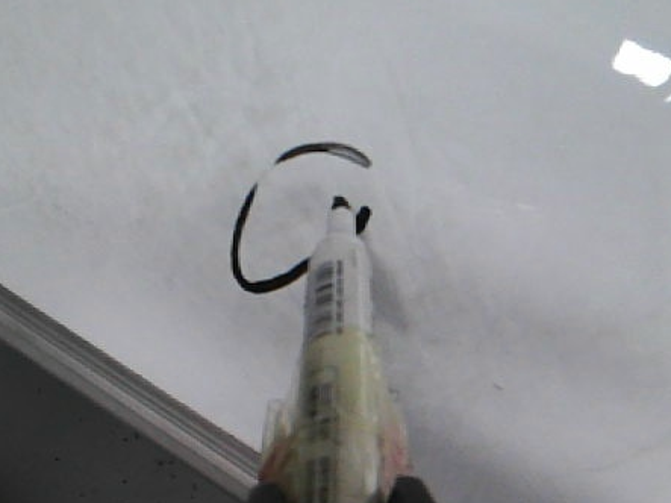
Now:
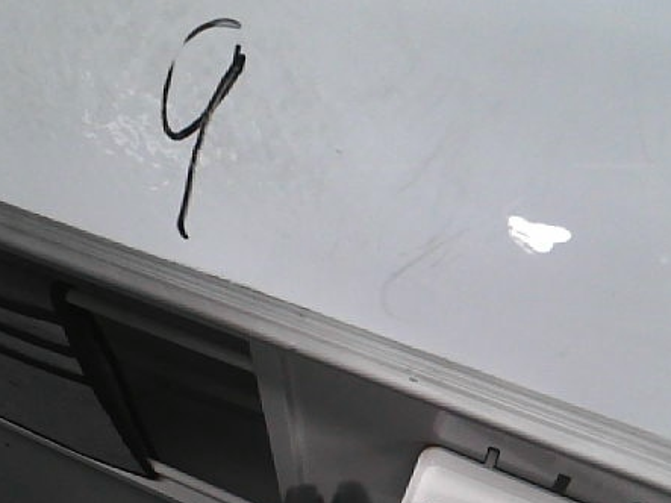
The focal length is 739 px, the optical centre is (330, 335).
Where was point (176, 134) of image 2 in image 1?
[250, 284]
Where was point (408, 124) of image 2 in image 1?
[623, 390]
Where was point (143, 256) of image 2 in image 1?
[191, 417]
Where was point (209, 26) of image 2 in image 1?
[319, 150]
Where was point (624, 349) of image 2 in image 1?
out of view
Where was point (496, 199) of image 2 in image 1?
out of view
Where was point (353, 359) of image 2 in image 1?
out of view
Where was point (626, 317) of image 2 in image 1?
out of view
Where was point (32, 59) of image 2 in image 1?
[45, 118]
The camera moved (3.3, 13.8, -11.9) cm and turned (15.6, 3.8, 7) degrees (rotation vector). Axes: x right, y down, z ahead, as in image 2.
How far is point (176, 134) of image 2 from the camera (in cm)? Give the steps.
Match in image 1: (250, 284)
Lens distortion: small
With the camera's turn undone = (250, 284) rotated by (-15.6, -3.8, -7) degrees = (204, 501)
Disparity in y = 501 - 134 = 367 px
Pixels from centre = 501 - 335 = 166 px
Depth = (focal length × move down - pixels from centre × move ahead) / disparity = (739 × 13.8 - 166 × (-11.9)) / 367 = (10198.2 - (-1975.4)) / 367 = 12173.6 / 367 = 33.2 cm
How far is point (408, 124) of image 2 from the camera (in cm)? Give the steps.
Match in image 1: (623, 390)
Lens distortion: small
With the camera's turn undone = (623, 390) rotated by (-15.6, -3.8, -7) degrees = (598, 562)
Disparity in y = 562 - 124 = 438 px
Pixels from centre = 562 - 335 = 227 px
Depth = (focal length × move down - pixels from centre × move ahead) / disparity = (739 × 13.8 - 227 × (-11.9)) / 438 = (10198.2 - (-2701.3)) / 438 = 12899.5 / 438 = 29.5 cm
